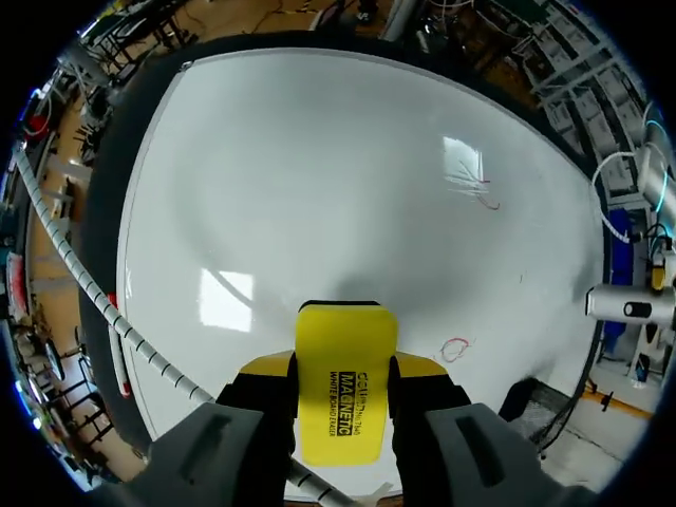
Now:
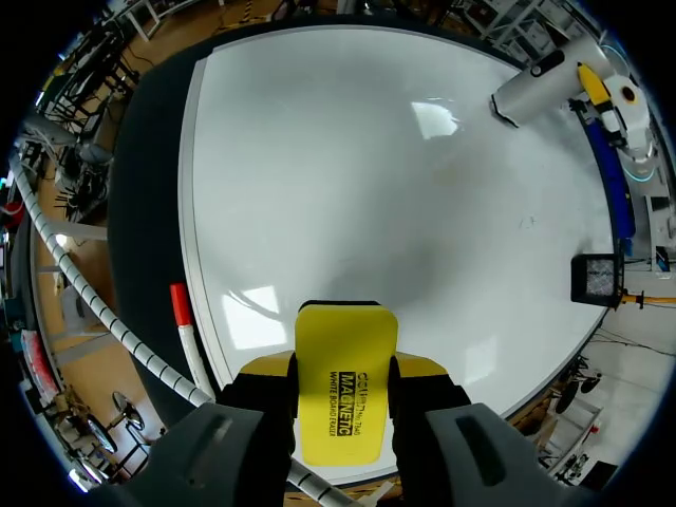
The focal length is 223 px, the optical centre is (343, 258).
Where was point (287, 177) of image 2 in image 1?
[186, 244]
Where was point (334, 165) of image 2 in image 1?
[225, 243]
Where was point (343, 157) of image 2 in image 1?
[236, 236]
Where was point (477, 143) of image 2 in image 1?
[424, 240]
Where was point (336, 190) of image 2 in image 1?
[219, 270]
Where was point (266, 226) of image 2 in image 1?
[165, 282]
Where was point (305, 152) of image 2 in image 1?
[206, 221]
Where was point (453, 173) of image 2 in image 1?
[361, 279]
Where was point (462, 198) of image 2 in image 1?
hidden
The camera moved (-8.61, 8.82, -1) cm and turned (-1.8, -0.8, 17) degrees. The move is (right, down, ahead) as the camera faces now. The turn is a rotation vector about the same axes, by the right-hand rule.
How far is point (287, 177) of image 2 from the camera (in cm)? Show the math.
In image 1: (186, 244)
Lens distortion: too large to triangulate
Depth by eye ≈ 16.9 cm
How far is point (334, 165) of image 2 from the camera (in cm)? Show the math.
In image 1: (225, 243)
Lens distortion: too large to triangulate
Depth by eye ≈ 17.3 cm
